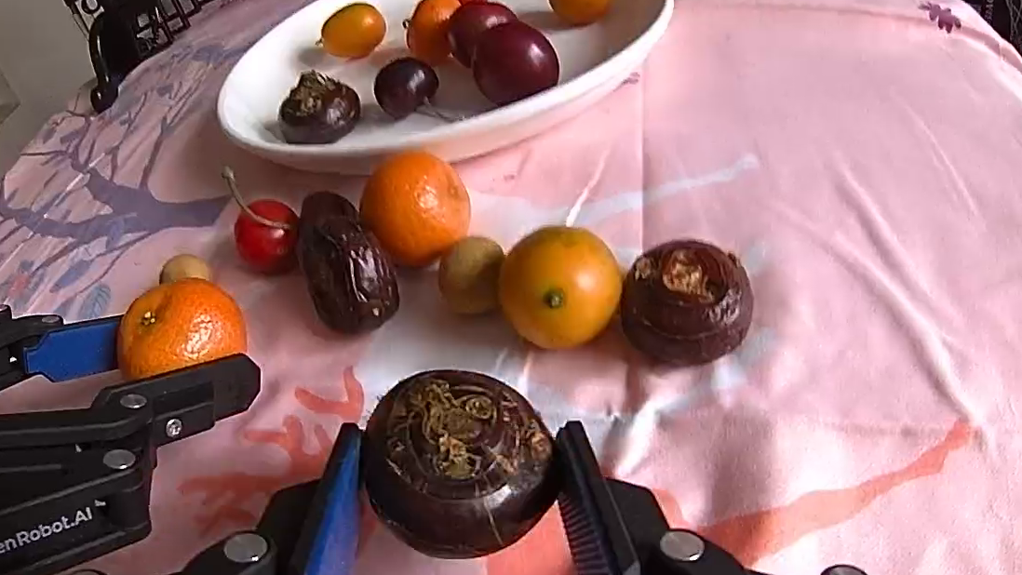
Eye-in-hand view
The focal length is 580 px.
Moving at the same steady speed straight from the camera, which could the gripper reach last, the chestnut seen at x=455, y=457 or the red cherry tomato seen at x=264, y=247?
=> the red cherry tomato
If a caption for this image read 'the red cherry tomato seen at x=264, y=247 is on the right, the chestnut is on the left', would the caption contain an error?
=> yes
If the chestnut and the red cherry tomato seen at x=264, y=247 traded places, would the chestnut end up to the right or left of the red cherry tomato seen at x=264, y=247?
=> left
Would the chestnut take up more of the picture if it were relocated to the red cherry tomato seen at x=264, y=247's position?
=> no
